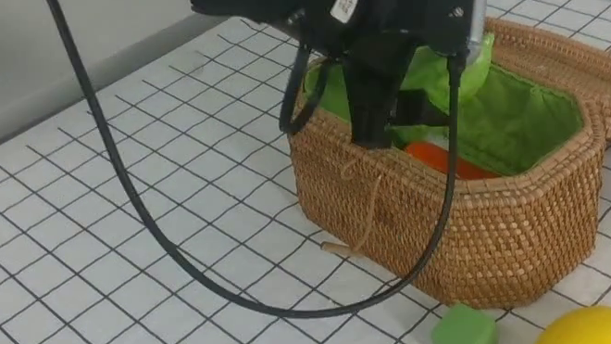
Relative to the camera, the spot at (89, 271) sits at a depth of eight hundred one millimetres.
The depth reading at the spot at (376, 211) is six hundred eighty-six millimetres.
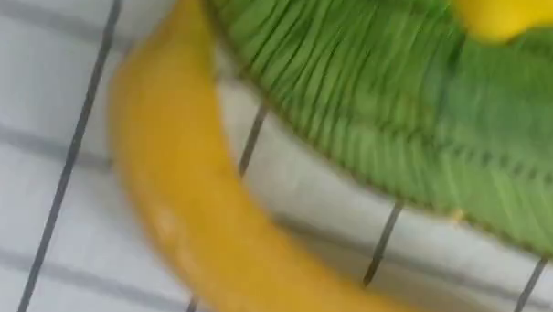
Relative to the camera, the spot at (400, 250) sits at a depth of two hundred fifty millimetres.
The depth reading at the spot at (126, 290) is two hundred fifty millimetres.
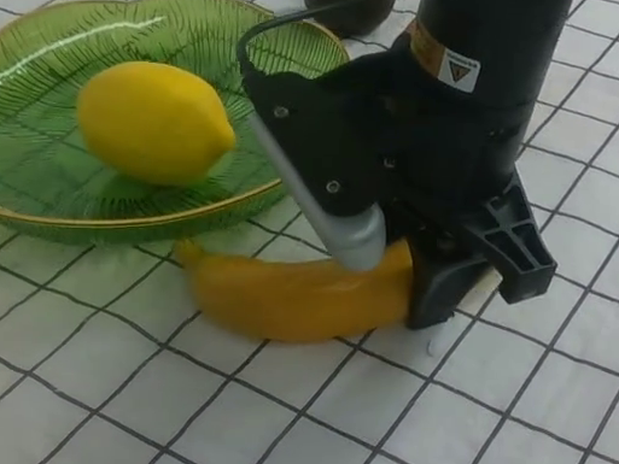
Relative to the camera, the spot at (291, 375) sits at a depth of five hundred four millimetres.
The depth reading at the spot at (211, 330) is five hundred twenty-five millimetres.
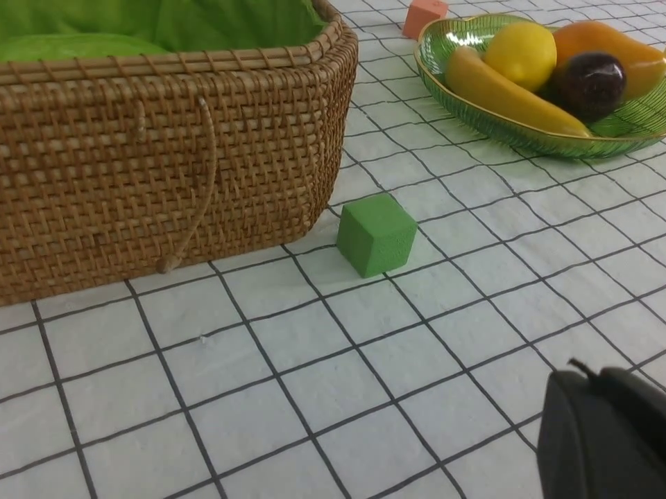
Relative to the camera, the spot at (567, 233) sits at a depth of four hundred forty-two millimetres.
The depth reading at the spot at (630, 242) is four hundred forty-five millimetres.
